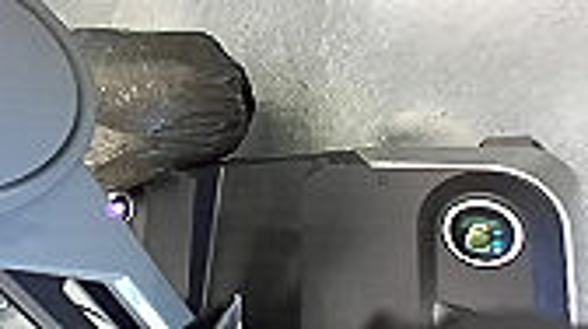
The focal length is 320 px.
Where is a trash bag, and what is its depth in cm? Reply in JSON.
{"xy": [176, 103], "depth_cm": 42.2}
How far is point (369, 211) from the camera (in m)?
0.30
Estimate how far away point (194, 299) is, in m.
0.46
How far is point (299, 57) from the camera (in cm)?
65.7
